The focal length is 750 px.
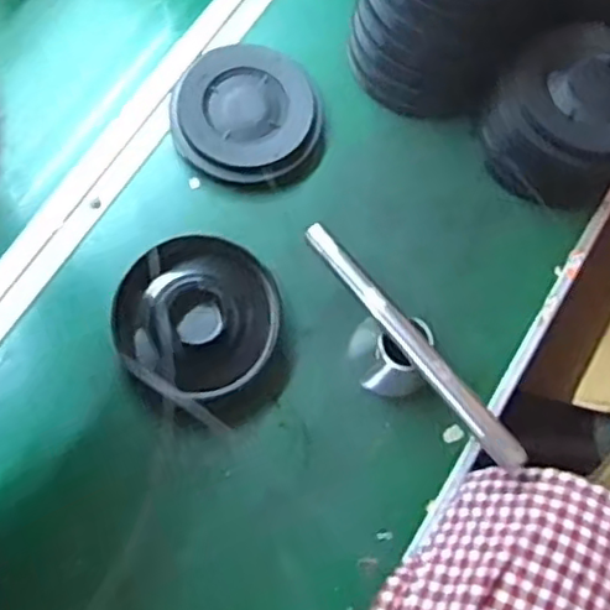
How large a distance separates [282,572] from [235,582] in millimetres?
34

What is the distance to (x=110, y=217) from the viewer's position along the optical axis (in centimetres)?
58.8

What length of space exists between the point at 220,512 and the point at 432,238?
0.26 m

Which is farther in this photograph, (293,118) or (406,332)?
(293,118)

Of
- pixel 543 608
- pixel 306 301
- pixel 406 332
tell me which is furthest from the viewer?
pixel 306 301

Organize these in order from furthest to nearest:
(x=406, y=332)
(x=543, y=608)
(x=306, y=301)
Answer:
(x=306, y=301) → (x=406, y=332) → (x=543, y=608)

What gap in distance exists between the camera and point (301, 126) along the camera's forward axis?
0.60 m

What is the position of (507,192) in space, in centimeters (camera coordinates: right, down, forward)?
(16.0, -9.3, 61.9)

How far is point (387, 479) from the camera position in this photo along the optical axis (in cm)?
57.2

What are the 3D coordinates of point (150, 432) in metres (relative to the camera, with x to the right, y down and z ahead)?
(-0.114, 0.091, 0.557)

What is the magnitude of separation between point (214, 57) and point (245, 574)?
1.284 ft

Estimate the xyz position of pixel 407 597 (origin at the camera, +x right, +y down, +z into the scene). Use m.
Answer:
(0.061, 0.178, 0.509)

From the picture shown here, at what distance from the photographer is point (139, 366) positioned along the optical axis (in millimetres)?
552

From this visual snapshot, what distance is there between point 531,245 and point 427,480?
0.20 m

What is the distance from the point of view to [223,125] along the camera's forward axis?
590 mm

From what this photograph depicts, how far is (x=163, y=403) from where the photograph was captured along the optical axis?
55.8 cm

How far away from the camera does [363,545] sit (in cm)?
56.1

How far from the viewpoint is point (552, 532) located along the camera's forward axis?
502mm

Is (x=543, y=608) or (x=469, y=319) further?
(x=469, y=319)

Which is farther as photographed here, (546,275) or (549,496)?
(546,275)

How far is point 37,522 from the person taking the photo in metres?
0.53

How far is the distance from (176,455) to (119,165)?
23.1cm

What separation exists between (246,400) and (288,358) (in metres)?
0.04
